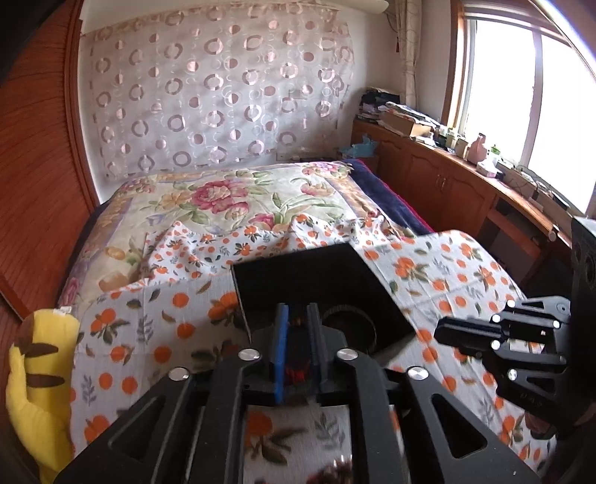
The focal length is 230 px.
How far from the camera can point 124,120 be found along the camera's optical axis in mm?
1215

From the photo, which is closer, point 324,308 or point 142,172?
point 324,308

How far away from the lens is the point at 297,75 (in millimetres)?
1492

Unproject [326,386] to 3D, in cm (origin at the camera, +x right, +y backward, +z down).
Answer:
(0.9, -6.6, 4.3)

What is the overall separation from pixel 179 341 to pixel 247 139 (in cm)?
192.2

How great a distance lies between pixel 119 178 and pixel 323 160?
189.9cm

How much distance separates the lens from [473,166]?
109.4 centimetres

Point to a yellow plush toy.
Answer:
[34, 380]

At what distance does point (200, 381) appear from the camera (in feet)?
0.222

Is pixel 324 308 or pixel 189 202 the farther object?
pixel 189 202

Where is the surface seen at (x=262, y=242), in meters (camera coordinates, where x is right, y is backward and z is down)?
(-0.116, -0.742, -0.035)

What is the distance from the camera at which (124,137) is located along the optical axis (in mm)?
1306

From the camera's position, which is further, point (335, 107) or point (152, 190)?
point (335, 107)

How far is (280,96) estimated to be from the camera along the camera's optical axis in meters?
1.593

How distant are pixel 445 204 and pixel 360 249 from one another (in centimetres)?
131.7

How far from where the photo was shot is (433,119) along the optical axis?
148.3 centimetres

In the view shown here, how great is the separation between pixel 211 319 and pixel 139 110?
1.962 m

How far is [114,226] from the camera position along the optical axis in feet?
2.249
